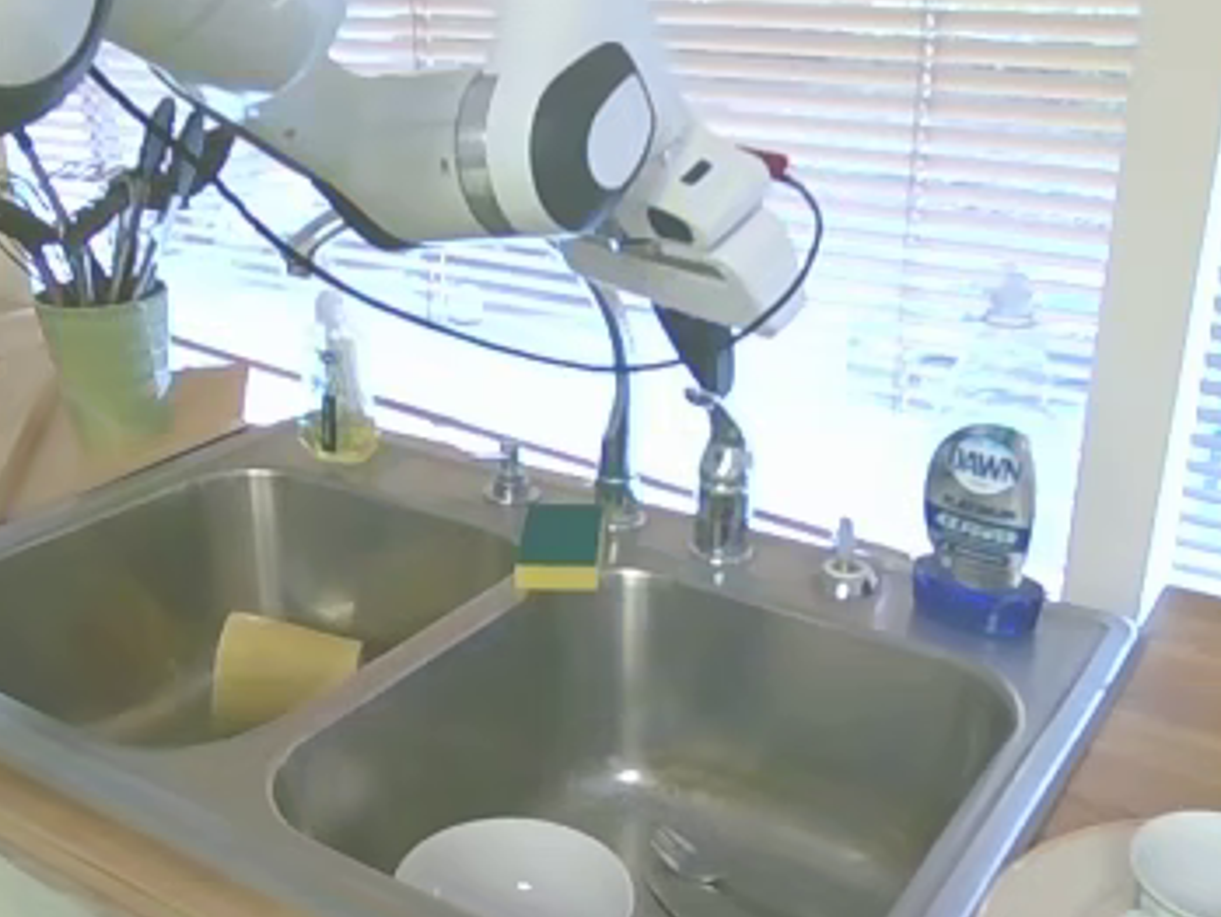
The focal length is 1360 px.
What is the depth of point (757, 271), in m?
0.806
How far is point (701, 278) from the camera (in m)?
0.842
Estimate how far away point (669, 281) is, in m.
0.873
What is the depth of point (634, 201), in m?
0.800
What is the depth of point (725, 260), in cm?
79.7
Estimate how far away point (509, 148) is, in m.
0.698
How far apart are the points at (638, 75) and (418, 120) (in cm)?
12.1
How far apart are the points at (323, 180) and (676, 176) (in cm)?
20.7
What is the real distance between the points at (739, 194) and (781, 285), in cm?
6.3
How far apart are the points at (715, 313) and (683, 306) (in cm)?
3.1
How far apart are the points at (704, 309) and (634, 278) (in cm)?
6.4
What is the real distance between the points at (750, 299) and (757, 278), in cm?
1.3
